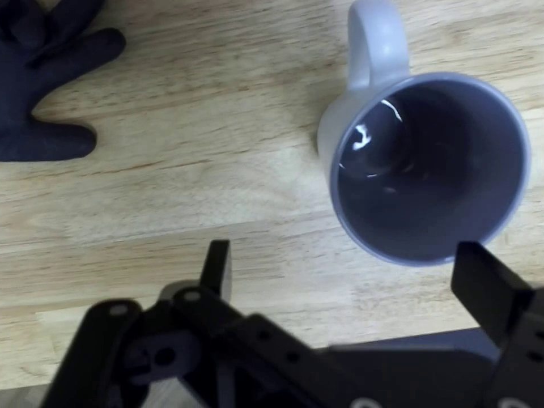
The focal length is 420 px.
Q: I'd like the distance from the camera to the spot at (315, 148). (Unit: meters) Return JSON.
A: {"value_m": 0.301}
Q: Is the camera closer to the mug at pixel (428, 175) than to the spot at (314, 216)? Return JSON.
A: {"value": true}
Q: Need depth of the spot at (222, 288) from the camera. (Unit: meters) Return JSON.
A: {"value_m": 0.130}
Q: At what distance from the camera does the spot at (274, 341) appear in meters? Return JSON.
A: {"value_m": 0.089}
